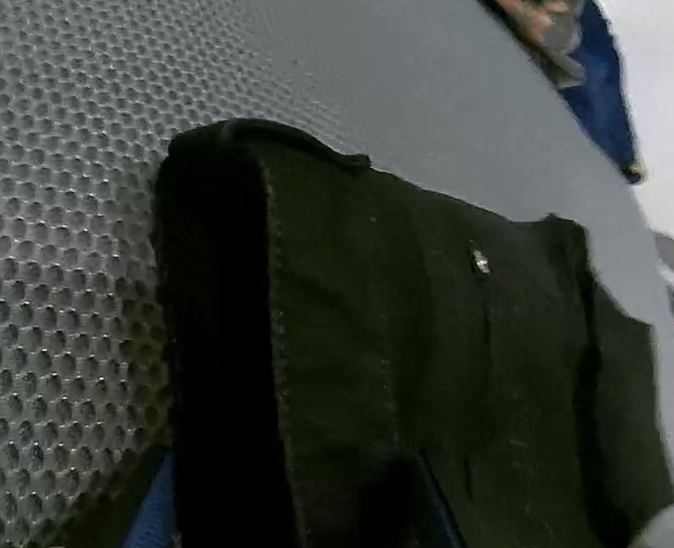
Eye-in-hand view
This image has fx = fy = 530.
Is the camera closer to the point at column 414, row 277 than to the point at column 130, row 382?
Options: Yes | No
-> No
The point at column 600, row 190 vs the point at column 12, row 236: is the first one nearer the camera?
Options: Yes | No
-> No
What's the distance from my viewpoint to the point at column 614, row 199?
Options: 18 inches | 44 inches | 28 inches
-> 28 inches
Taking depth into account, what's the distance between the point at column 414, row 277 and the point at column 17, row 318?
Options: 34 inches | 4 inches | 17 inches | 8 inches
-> 4 inches
